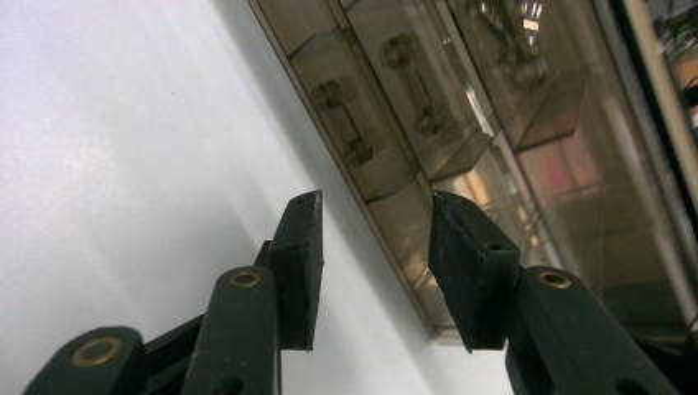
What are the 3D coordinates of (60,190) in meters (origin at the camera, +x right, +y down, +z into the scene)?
(-0.073, -0.002, 0.090)

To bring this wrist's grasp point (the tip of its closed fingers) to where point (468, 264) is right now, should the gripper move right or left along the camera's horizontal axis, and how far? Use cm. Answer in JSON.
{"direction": "right", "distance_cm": 1.7}

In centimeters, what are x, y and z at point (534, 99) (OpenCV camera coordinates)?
(5.7, -3.0, 10.9)

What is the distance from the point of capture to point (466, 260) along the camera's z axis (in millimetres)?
79

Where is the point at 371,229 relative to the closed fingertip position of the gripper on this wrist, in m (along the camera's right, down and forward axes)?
(0.002, 0.009, 0.055)

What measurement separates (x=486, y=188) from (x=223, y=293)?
0.10 metres

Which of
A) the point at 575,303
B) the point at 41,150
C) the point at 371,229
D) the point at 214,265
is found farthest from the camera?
the point at 371,229

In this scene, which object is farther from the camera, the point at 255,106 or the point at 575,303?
the point at 255,106

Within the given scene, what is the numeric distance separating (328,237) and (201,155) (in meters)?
0.06

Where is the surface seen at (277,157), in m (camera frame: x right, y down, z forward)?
(-0.028, -0.016, 0.141)

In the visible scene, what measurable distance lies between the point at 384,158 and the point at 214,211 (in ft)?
0.22

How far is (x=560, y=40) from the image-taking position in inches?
3.87

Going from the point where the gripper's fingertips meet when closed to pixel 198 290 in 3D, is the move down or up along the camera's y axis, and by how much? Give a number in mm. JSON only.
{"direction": "down", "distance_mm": 22}

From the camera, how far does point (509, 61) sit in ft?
0.35

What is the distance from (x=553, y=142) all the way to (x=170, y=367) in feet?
0.38

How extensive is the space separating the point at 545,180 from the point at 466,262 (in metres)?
0.06

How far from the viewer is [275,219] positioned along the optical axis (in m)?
0.13

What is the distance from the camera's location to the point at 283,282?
0.07 metres

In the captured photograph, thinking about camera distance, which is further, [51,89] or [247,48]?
[247,48]

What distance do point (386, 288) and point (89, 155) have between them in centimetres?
12.5

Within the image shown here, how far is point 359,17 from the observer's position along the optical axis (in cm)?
12.6

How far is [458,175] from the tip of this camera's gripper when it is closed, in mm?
41

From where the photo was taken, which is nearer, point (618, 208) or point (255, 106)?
point (618, 208)

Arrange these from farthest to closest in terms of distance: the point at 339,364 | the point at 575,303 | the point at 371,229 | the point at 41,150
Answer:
the point at 371,229
the point at 339,364
the point at 41,150
the point at 575,303

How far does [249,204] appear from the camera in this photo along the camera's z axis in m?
0.13

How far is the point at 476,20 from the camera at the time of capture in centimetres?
10.7

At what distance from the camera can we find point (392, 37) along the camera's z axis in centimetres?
12.3
